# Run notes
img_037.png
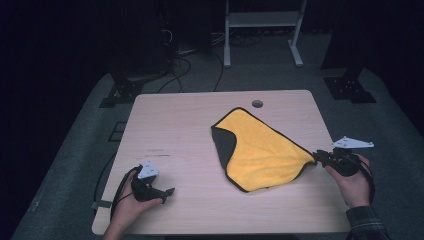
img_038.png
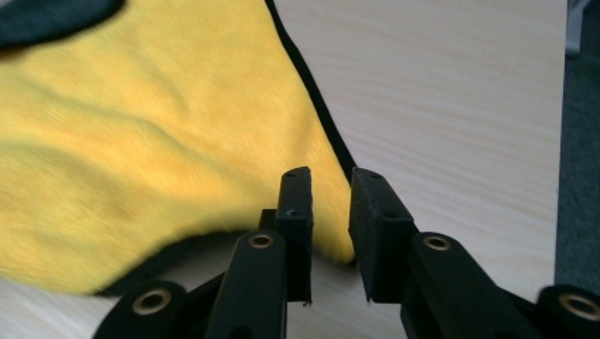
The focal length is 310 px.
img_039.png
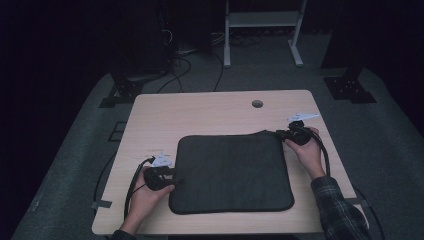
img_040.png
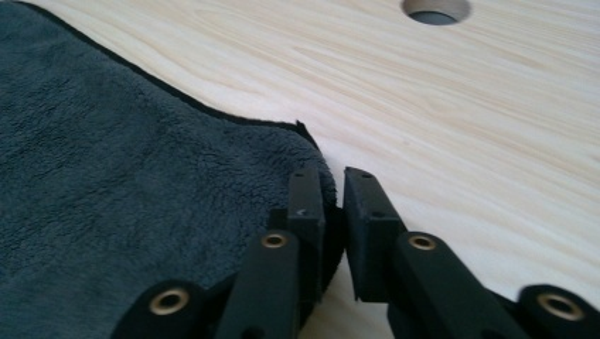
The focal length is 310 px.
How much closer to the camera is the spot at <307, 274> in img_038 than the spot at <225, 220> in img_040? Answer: 44 mm.
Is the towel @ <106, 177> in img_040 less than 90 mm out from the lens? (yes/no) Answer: No.
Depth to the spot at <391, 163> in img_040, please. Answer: 155 mm.
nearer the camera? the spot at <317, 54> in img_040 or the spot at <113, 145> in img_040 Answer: The spot at <113, 145> in img_040.
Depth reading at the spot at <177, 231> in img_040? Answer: 122 mm.
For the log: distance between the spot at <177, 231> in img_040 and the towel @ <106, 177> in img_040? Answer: 62 mm.
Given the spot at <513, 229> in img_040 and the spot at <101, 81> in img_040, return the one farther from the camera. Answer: The spot at <101, 81> in img_040.
